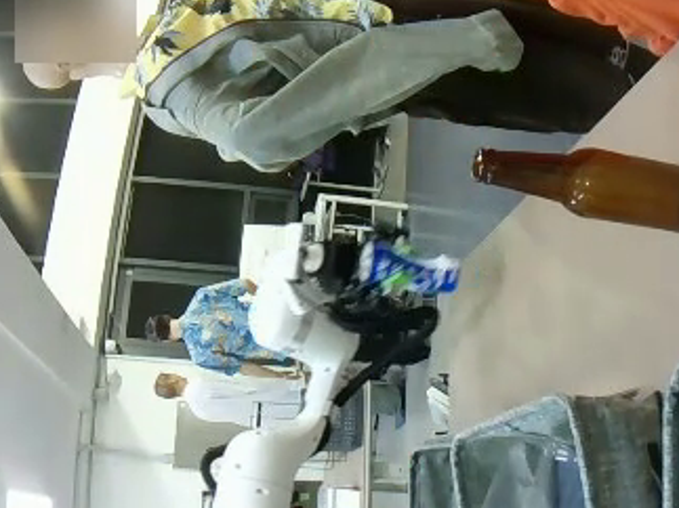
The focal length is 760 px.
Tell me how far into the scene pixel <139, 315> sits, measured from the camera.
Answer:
234.2in
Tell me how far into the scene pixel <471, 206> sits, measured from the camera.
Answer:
152.4in
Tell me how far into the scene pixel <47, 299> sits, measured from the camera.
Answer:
184.7in
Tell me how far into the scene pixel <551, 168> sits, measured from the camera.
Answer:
21.1in
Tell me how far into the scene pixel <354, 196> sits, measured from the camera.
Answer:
212.6in
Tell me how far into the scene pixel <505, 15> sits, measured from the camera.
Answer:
52.1in
